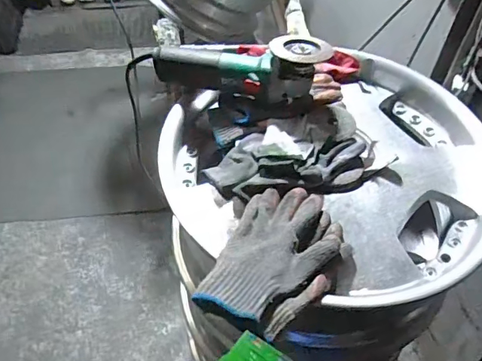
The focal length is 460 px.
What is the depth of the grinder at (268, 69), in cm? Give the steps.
Opposite edges: (155, 69), (334, 52)
Real span ≈ 28.5 cm
Apparent span = √((334 - 155)² + (69 - 52)²) = 180 px
Distance from the camera = focal length × real span / apparent span = 460 × 28.5 / 180 = 72.8 cm
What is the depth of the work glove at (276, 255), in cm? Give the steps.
Opposite edges: (322, 196), (243, 329)
Real span ≈ 19.0 cm
Apparent span = √((322 - 243)² + (329 - 196)²) = 155 px
Distance from the camera = focal length × real span / apparent span = 460 × 19.0 / 155 = 56.4 cm
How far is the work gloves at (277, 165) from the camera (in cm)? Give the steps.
Opposite edges: (210, 182), (365, 142)
Real span ≈ 24.1 cm
Apparent span = √((365 - 210)² + (182 - 142)²) = 160 px
Distance from the camera = focal length × real span / apparent span = 460 × 24.1 / 160 = 69.3 cm
